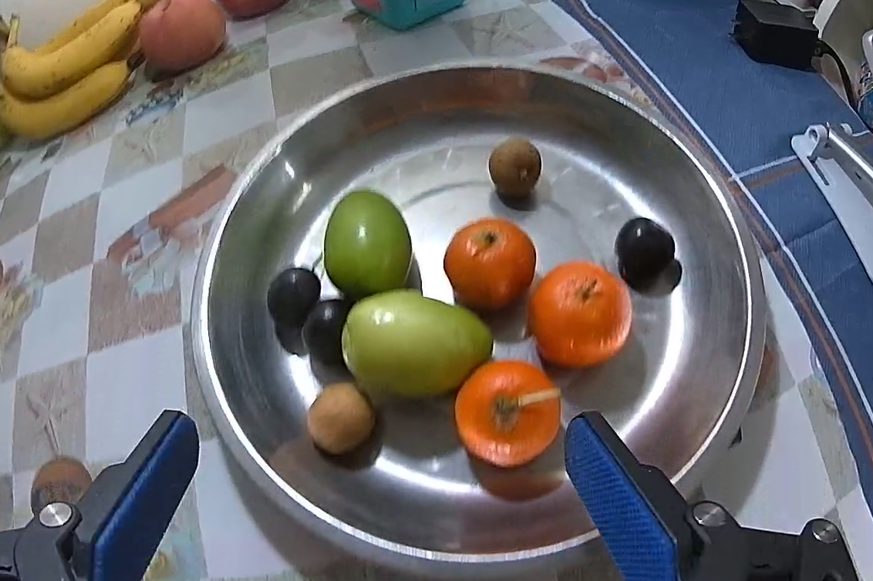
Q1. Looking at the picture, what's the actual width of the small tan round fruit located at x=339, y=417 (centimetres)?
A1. 2.5 cm.

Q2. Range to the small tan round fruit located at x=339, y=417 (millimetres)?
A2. 164 mm.

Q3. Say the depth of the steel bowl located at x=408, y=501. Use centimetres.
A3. 16.0 cm.

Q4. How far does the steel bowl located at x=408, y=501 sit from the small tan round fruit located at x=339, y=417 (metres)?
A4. 0.040 m.

